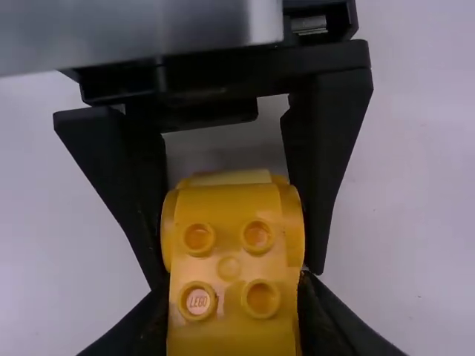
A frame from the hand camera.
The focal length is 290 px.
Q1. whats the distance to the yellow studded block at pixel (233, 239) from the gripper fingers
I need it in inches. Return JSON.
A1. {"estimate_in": 1.0}

